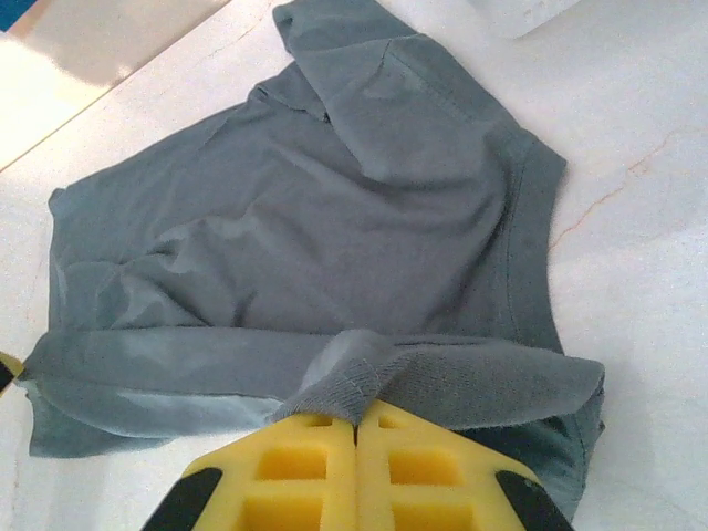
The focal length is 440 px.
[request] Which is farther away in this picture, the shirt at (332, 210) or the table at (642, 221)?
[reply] The shirt is more distant.
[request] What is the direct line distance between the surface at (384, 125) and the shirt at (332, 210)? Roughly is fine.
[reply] Best guess: 8 centimetres.
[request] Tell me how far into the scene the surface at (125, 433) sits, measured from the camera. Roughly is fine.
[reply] It's roughly 41 centimetres from the lens.
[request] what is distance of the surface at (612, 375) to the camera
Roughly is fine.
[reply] Its depth is about 25 centimetres.
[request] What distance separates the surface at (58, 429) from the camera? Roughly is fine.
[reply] It's about 47 centimetres away.
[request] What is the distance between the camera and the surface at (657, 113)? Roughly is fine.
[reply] Looks like 27 centimetres.
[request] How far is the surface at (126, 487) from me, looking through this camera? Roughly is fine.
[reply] It's 42 centimetres away.
